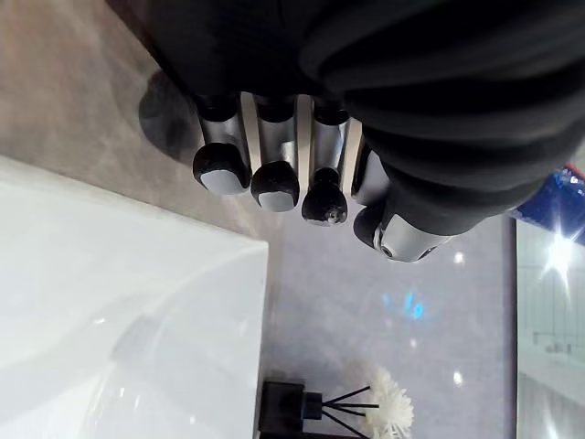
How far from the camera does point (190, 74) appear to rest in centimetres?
8.2

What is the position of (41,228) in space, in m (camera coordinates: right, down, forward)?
(-0.089, 0.000, 0.094)

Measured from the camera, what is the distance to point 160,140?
0.403 feet

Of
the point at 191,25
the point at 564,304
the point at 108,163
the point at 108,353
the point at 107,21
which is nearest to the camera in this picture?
the point at 191,25

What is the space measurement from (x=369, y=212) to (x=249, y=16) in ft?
0.261

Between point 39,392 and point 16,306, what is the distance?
76 mm

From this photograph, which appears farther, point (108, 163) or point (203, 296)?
point (203, 296)

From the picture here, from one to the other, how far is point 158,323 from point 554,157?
0.221 m

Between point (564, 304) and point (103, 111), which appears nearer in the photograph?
point (103, 111)

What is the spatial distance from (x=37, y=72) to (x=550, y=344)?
478 millimetres

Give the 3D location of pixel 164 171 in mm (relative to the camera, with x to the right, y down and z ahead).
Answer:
(-64, -27, 131)

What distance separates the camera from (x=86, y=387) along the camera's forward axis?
174 millimetres

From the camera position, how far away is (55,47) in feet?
0.248

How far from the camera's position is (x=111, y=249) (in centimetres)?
12.3

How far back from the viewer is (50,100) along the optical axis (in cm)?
8.1

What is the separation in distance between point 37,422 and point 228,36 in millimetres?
213

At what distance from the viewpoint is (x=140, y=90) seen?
0.106m

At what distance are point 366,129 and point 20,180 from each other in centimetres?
10.3

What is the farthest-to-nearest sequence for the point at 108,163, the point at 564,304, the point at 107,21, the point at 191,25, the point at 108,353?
1. the point at 564,304
2. the point at 108,353
3. the point at 108,163
4. the point at 107,21
5. the point at 191,25

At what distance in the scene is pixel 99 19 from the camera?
0.082 meters

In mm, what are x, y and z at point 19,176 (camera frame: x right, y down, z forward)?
(-85, -15, 82)

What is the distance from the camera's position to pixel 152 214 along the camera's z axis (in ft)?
0.428

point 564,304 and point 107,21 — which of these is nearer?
point 107,21
